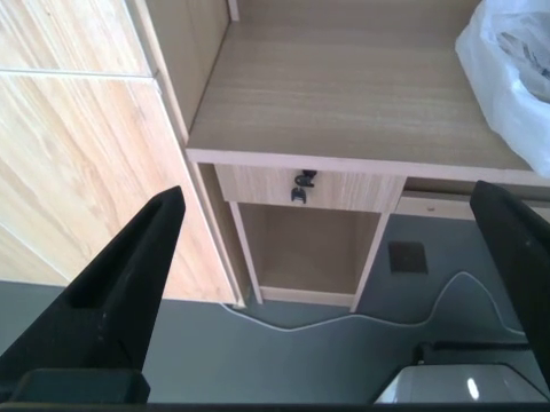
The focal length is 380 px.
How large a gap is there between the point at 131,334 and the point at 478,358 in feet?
3.827

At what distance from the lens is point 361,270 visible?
2.999 feet

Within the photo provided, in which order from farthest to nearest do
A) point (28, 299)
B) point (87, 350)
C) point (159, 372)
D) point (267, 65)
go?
1. point (28, 299)
2. point (159, 372)
3. point (267, 65)
4. point (87, 350)

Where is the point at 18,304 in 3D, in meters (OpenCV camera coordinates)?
(-0.777, 0.302, 1.194)

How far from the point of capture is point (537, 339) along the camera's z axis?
0.306 ft

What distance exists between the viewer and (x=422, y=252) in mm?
1200

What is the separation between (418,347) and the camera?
3.396 feet

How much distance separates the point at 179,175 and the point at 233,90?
0.155 metres

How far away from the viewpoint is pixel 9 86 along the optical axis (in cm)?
49.2

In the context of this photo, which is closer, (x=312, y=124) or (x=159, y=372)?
(x=312, y=124)

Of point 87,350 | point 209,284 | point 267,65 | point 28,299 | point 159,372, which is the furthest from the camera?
point 28,299

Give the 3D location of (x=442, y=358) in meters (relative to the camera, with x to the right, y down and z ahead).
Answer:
(0.455, 0.417, 1.025)

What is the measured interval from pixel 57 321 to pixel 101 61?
1.427 feet

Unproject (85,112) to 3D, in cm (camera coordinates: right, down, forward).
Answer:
(-24.7, -12.1, 51.3)

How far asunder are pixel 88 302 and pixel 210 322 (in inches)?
42.54

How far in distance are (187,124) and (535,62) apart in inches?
21.98

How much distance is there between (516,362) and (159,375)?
3.154 feet

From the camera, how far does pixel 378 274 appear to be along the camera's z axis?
116.8cm

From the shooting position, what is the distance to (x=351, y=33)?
68.7 centimetres

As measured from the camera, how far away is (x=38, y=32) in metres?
0.424

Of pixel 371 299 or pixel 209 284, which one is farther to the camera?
pixel 371 299

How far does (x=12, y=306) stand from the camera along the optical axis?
1.193 metres
